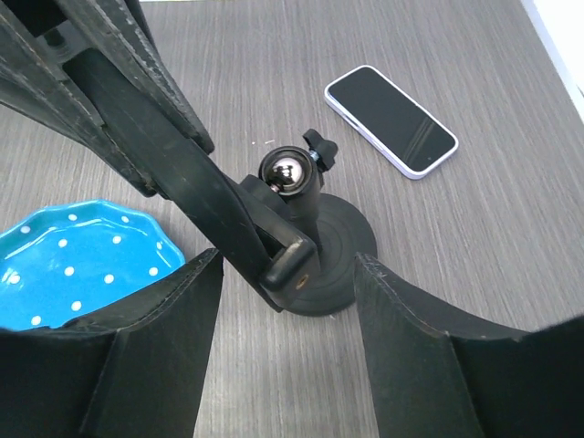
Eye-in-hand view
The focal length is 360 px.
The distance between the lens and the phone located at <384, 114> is 0.395 metres.
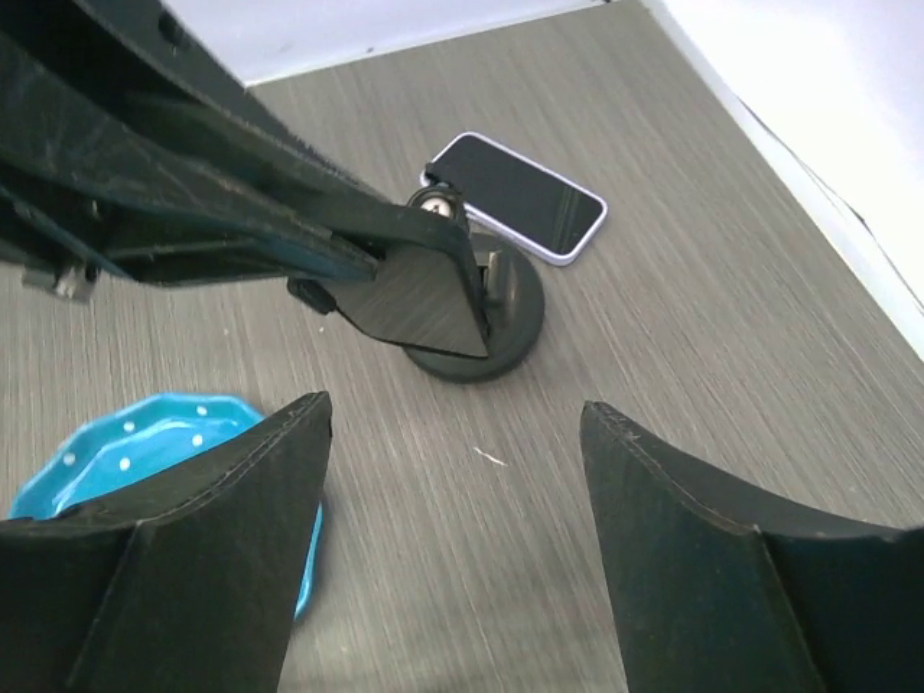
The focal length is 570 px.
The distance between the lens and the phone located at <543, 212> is 0.464 metres.
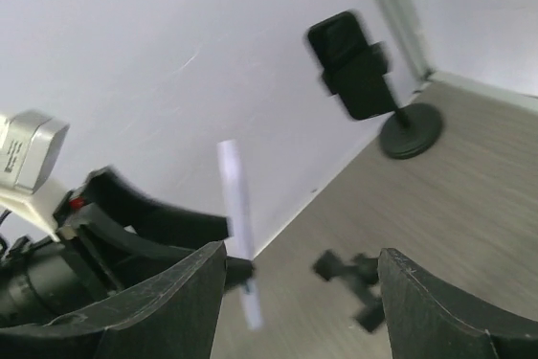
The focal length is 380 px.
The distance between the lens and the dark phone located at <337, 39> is 0.459 metres.
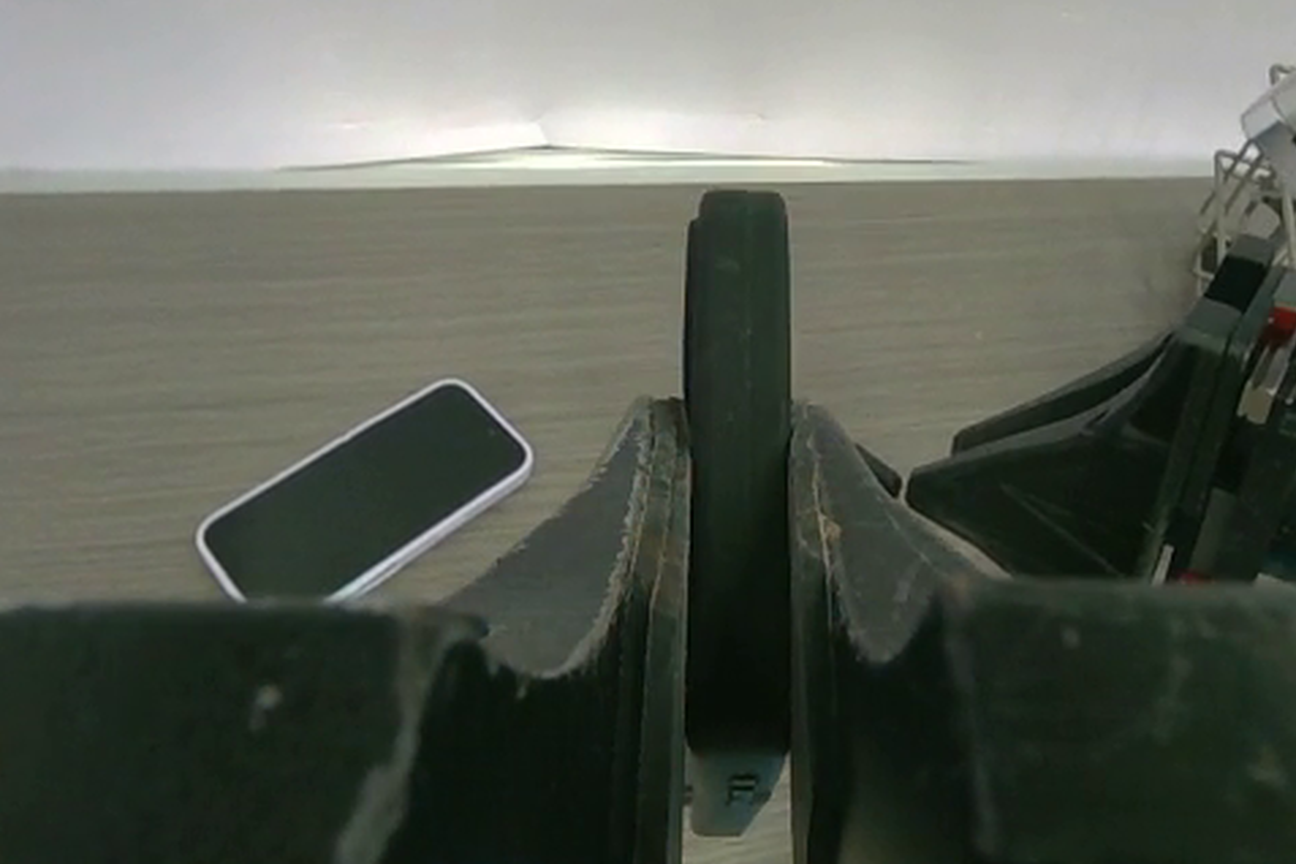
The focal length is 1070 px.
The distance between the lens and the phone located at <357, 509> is 0.513 metres.
